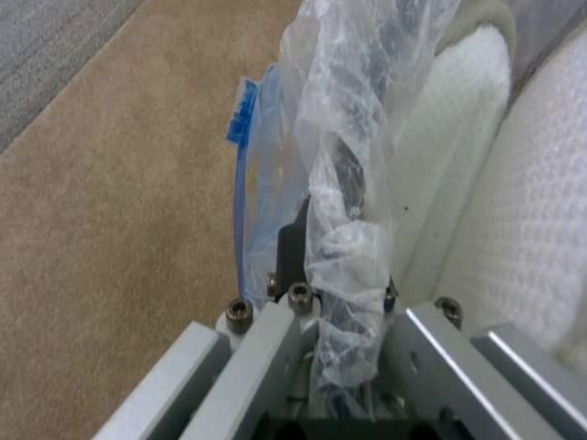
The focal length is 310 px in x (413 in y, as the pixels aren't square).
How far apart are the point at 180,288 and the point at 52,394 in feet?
0.505

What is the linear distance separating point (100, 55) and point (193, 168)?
29.1 centimetres

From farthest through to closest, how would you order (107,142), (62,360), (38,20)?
1. (38,20)
2. (107,142)
3. (62,360)

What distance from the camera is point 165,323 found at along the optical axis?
0.375 m

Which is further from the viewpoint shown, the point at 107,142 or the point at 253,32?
the point at 253,32

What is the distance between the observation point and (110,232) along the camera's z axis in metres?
0.420

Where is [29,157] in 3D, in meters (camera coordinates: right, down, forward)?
(-0.401, -0.070, 0.455)

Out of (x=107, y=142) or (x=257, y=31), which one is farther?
(x=257, y=31)

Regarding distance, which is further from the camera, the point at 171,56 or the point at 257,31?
the point at 257,31

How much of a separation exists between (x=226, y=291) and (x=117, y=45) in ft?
1.540

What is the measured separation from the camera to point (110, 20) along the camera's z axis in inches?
25.09

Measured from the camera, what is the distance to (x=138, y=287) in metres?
0.391

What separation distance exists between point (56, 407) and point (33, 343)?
0.219 ft

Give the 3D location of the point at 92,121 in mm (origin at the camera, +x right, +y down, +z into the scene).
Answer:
(-337, -124, 504)

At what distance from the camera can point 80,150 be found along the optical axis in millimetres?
475

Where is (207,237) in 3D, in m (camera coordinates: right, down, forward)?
(-0.124, 0.019, 0.437)

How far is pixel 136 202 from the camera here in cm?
44.7

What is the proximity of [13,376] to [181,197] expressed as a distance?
246 millimetres

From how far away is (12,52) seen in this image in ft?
1.817

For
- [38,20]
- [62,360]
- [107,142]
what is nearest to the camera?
[62,360]

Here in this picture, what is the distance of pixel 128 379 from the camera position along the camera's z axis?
1.124 ft

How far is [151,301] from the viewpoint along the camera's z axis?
38.5cm
